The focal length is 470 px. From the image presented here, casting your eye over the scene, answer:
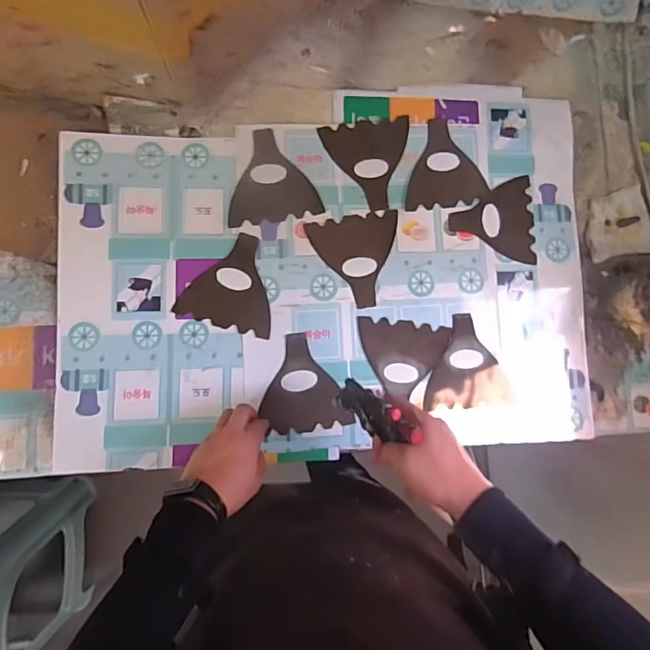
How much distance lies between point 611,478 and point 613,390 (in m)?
0.508

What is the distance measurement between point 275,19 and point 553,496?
1241mm

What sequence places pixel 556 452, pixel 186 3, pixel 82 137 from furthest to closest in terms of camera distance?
pixel 556 452 > pixel 82 137 > pixel 186 3

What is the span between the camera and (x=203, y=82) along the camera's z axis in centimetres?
55.5

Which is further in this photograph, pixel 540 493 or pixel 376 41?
pixel 540 493

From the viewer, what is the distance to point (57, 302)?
0.638 meters

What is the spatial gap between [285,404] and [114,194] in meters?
0.377

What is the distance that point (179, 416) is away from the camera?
659 mm

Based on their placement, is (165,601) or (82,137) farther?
(82,137)

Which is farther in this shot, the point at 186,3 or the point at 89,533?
the point at 89,533

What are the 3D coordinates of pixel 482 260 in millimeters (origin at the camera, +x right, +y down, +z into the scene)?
(236, -101, 691)

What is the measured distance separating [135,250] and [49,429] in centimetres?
26.1

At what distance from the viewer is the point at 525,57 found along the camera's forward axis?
2.239ft

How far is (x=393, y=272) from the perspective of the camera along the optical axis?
0.679 meters

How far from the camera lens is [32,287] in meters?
0.638

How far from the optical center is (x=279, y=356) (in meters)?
0.666

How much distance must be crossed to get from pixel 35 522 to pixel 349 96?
1135 millimetres

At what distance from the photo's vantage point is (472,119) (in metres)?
0.674

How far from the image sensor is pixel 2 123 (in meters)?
0.620

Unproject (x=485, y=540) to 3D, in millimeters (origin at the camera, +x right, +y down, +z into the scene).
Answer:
(142, 187, 442)

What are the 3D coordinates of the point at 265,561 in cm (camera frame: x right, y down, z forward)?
(-6.0, 23.2, 50.3)

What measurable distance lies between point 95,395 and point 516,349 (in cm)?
59.9

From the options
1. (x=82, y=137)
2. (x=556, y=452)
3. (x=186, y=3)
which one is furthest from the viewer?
(x=556, y=452)
